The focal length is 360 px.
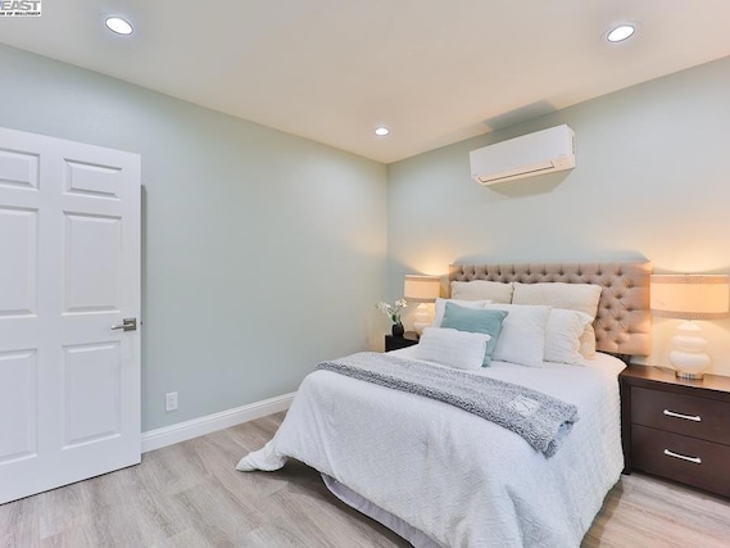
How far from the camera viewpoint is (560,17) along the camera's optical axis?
75.9 inches

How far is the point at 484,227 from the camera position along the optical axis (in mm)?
3518

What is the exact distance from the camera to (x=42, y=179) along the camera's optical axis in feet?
6.75

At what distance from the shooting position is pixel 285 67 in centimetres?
234

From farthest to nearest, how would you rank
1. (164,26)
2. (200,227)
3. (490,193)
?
(490,193) → (200,227) → (164,26)

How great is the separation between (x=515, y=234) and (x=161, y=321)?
3034mm

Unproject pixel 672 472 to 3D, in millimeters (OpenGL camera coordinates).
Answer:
(1816, -1175, -2181)

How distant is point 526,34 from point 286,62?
143 centimetres

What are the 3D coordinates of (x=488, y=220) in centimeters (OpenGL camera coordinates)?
(118, 52, -349)

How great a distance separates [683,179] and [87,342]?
4036 millimetres

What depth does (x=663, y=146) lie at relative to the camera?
8.41 ft

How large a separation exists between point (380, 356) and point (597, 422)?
51.3 inches

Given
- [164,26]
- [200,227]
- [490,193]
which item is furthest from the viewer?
[490,193]

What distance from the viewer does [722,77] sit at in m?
2.36

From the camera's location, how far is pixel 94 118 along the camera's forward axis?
7.73 feet

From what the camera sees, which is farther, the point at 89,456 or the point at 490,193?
the point at 490,193

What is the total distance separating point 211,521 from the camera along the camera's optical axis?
184 cm

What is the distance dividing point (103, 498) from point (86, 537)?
1.06 ft

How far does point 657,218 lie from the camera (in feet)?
8.49

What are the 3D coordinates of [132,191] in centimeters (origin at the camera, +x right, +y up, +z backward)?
(-156, 55, -237)

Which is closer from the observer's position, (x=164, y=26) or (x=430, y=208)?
(x=164, y=26)

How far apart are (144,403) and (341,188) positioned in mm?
2666

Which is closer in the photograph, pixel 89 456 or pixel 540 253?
pixel 89 456
